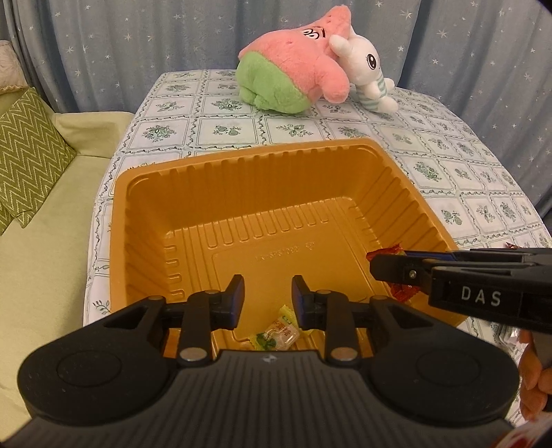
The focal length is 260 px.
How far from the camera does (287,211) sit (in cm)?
27.4

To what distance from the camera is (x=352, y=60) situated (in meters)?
0.358

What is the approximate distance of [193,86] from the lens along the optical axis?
1.491 feet

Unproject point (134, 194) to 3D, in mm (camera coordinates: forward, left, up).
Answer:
(200, 116, 21)

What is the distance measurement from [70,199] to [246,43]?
751mm

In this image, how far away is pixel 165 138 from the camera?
332 millimetres

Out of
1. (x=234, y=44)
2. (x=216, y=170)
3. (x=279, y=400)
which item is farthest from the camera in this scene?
(x=234, y=44)

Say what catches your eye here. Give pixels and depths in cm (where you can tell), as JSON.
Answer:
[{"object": "white plush rabbit", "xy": [367, 72], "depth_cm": 37.0}, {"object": "green sofa", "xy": [41, 241]}, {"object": "yellow candy", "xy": [276, 333], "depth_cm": 18.2}, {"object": "blue starred curtain", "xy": [138, 45], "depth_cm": 61.4}, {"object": "orange tray", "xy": [290, 165], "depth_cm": 24.7}, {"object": "zigzag cushion", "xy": [28, 148]}]

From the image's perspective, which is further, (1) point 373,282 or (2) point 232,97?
(2) point 232,97

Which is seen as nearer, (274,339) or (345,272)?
(274,339)

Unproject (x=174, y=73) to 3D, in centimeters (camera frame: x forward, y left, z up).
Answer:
(50.7, 22.3, 34.0)

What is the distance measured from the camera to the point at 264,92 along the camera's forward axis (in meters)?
0.356

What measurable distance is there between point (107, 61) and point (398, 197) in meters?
0.999

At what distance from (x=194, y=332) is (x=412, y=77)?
882mm

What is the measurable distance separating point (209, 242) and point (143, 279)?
8.2 cm

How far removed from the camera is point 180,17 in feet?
1.774

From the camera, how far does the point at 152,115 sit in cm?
37.0

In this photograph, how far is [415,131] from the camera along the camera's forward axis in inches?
16.94
